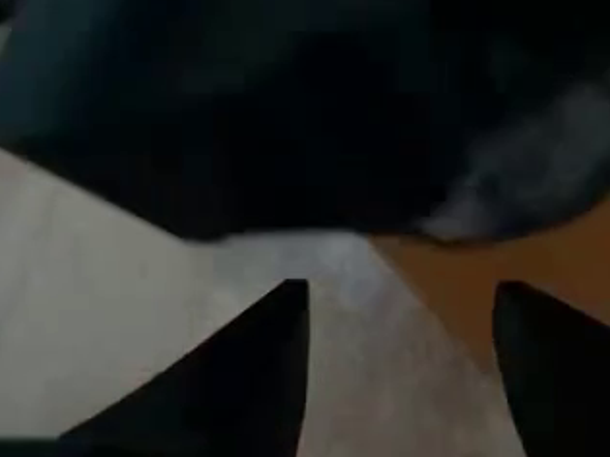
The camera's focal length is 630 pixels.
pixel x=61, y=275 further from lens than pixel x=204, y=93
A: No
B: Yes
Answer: B
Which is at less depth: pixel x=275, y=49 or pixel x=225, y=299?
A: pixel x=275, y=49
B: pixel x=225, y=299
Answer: A
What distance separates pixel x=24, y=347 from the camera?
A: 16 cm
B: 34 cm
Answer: B
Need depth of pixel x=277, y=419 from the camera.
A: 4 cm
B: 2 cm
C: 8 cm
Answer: C
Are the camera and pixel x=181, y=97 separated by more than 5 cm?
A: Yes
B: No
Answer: A
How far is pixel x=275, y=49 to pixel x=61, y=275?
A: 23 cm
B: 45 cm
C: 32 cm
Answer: C
